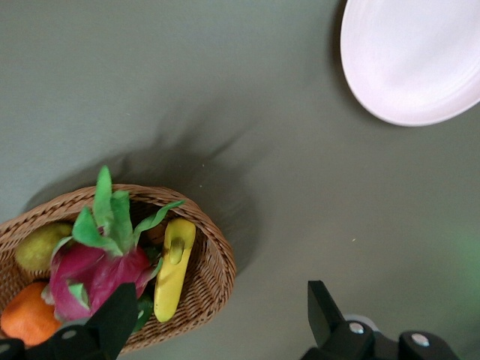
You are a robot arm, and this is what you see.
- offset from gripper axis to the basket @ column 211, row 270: 29mm to the left; 89mm down
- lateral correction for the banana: Left
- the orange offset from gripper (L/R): 234mm to the left
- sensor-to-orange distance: 333mm
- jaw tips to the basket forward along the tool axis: 224mm
